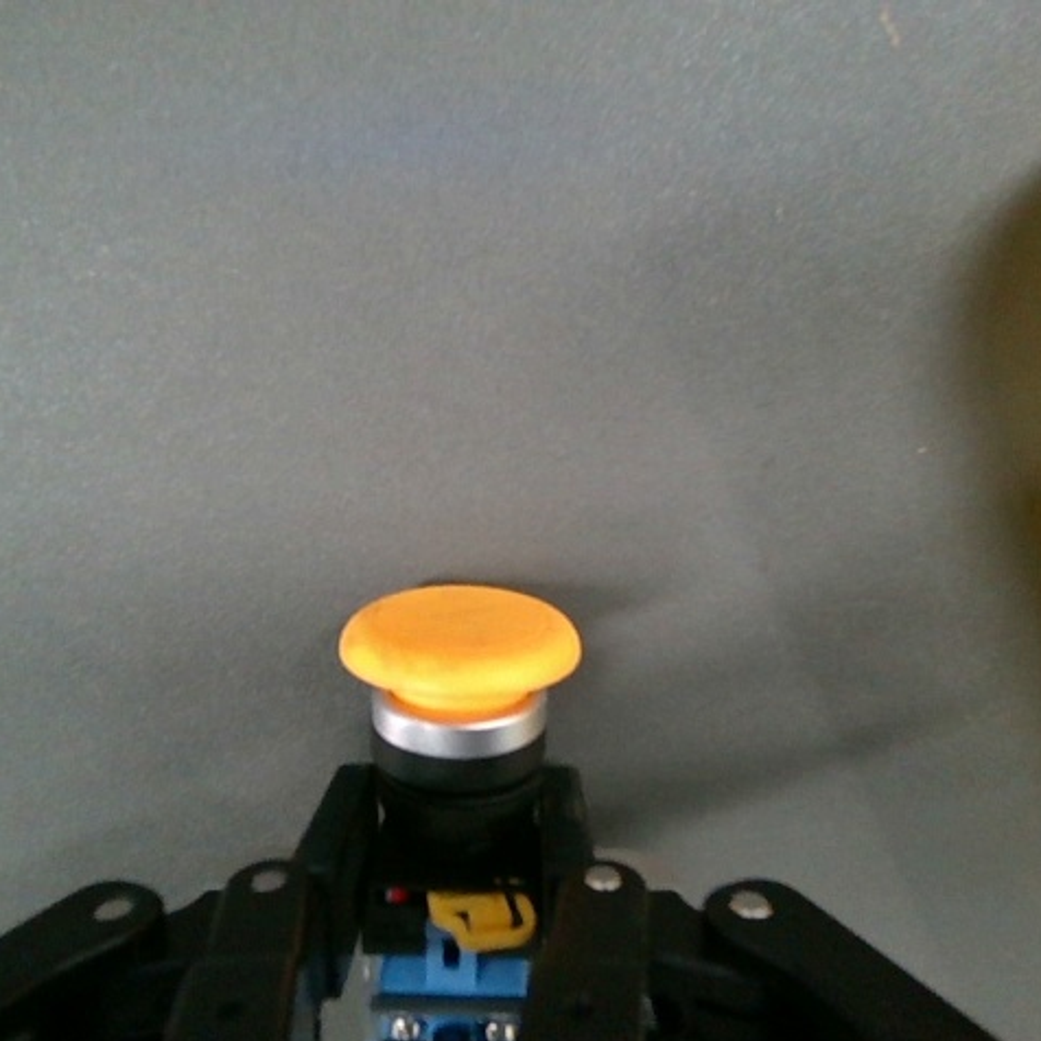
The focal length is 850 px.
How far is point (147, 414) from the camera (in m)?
0.148
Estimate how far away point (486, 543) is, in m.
0.154
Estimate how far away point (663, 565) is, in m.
0.155
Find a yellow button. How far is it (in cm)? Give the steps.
Pixel: (460, 654)
Endpoints: (340, 653), (580, 653)
Span in pixels = 580 - 340 = 240 px
Actual span: about 3.9 cm
Depth = focal length * actual span / span in pixels = 850 * 3.9 / 240 = 13.8 cm
